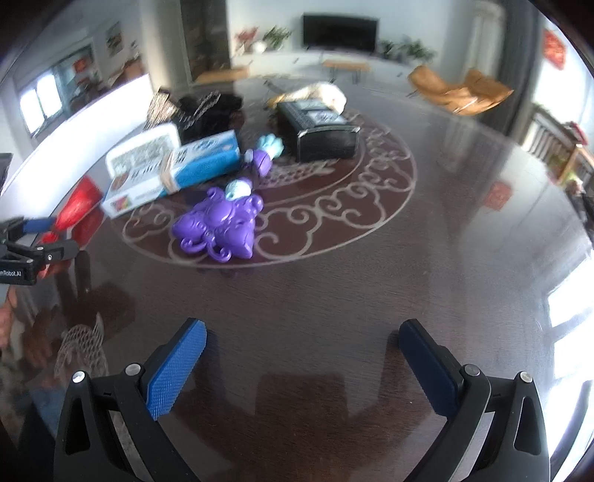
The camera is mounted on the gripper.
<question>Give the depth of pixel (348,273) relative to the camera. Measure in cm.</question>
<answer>13.6</answer>
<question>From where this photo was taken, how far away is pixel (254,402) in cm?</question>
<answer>9.4</answer>
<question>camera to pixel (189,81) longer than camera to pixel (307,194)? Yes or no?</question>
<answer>Yes.</answer>
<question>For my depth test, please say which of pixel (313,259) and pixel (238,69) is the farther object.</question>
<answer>pixel (238,69)</answer>
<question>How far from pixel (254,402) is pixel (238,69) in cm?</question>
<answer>307.0</answer>
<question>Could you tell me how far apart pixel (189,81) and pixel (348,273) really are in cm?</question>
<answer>398.7</answer>
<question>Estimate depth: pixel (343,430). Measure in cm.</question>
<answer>8.5</answer>
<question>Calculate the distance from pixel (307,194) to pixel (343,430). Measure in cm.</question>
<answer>16.2</answer>
